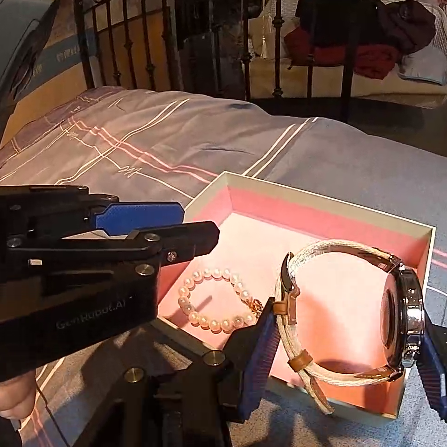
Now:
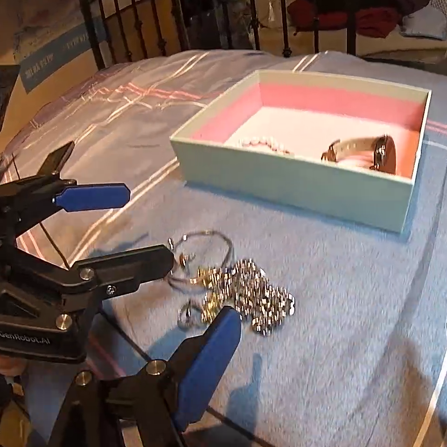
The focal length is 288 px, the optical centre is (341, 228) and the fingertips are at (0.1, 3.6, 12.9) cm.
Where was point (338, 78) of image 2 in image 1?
[323, 201]
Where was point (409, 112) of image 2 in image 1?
[408, 247]
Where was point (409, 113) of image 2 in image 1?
[409, 249]
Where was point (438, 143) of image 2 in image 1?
[437, 286]
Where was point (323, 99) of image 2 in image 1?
[303, 219]
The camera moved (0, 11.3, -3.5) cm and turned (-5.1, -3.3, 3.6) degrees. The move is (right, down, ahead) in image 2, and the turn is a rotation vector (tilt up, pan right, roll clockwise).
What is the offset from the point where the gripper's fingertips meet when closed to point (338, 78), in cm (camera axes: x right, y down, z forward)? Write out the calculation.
Same point in image 1: (323, 201)
Lens distortion: too large to triangulate
Estimated depth ≈ 27.3 cm
Right of the camera ≈ -0.3 cm
Down from the camera ≈ -15.7 cm
From the fingertips = (right, down, depth) − fingertips = (-0.3, -15.7, 27.3) − (0.1, 3.6, 12.9) = (-0.4, -19.3, 14.4) cm
Is that point where the fingertips would close? no
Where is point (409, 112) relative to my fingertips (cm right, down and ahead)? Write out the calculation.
Same point in image 1: (408, 247)
Lens distortion: too large to triangulate
Estimated depth ≈ 27.8 cm
Right of the camera ≈ 7.1 cm
Down from the camera ≈ -12.2 cm
From the fingertips = (right, down, depth) − fingertips = (7.1, -12.2, 27.8) − (0.1, 3.6, 12.9) = (7.0, -15.8, 14.9) cm
Is that point where the fingertips would close? no
